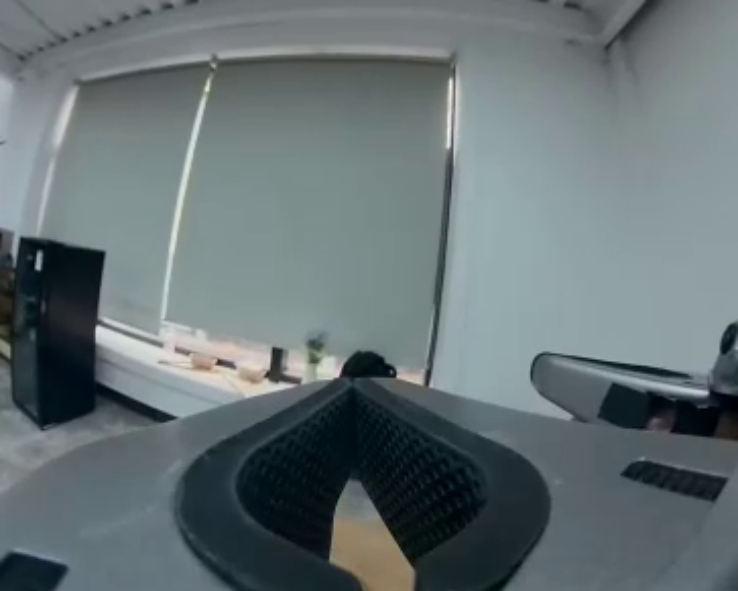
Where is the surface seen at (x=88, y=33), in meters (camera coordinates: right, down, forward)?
(-2.505, -2.185, 1.422)

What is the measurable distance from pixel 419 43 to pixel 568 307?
5.571 feet

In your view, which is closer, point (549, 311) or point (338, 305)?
point (549, 311)

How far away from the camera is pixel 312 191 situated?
1.69 metres

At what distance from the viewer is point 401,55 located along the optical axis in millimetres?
1540

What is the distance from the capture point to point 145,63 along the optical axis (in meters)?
1.62

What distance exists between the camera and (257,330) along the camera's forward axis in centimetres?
179.3

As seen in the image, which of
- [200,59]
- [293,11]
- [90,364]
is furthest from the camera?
[200,59]

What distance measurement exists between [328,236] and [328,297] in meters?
0.35

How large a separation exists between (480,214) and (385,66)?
1.12 m

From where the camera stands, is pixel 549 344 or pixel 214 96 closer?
pixel 549 344

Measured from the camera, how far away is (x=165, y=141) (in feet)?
5.73

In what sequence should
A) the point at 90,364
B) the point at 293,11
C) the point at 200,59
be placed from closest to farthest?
the point at 293,11, the point at 90,364, the point at 200,59

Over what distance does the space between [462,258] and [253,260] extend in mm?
1188

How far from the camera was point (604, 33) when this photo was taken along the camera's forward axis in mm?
1199

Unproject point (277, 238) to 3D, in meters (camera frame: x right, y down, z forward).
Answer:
(-0.538, -0.325, 1.733)

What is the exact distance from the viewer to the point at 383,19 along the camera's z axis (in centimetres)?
136.7

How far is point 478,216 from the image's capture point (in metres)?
1.47

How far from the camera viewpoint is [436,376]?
164.2 cm

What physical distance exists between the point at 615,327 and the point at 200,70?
318.4cm

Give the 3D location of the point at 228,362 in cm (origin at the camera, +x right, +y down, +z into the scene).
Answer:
(-89.9, 46.5, 191.5)

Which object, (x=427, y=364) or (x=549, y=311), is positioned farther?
(x=427, y=364)

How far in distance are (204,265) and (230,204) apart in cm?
43.0
